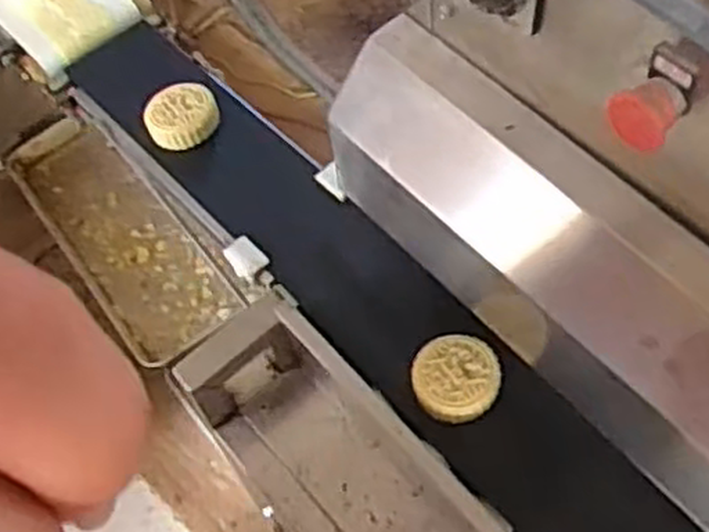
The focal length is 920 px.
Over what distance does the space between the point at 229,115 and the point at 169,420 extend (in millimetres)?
728

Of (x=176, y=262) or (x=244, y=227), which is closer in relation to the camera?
(x=244, y=227)

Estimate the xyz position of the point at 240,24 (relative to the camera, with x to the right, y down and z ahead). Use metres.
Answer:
(-0.240, -0.508, 1.950)

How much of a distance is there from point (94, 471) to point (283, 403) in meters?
0.827

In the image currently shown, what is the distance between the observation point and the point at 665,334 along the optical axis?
22.83 inches

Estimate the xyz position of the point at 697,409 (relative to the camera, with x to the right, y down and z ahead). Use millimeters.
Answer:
(212, 89, 566)

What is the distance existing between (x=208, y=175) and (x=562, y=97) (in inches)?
16.96

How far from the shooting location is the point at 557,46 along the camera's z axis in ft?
1.963

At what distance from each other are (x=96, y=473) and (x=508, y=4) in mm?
511

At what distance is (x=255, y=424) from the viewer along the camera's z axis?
2.899ft

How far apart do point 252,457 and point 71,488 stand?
79.4cm

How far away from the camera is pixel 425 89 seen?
0.677 m

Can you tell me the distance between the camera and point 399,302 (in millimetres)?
805

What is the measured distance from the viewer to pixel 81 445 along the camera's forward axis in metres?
0.099

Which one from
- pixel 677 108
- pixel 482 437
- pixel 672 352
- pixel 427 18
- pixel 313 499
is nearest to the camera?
pixel 677 108

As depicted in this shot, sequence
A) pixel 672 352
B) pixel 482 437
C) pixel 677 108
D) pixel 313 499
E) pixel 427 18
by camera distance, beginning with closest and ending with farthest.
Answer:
pixel 677 108
pixel 672 352
pixel 427 18
pixel 482 437
pixel 313 499

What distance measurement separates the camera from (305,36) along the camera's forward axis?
6.518 ft

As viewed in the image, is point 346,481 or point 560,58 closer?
point 560,58

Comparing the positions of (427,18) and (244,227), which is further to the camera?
(244,227)

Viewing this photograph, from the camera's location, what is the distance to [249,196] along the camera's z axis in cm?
91.6

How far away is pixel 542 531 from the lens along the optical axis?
73.8 cm

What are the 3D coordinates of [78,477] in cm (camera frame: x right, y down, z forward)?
(-3.0, 2.3, 10.1)

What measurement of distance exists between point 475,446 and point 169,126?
43.9 cm
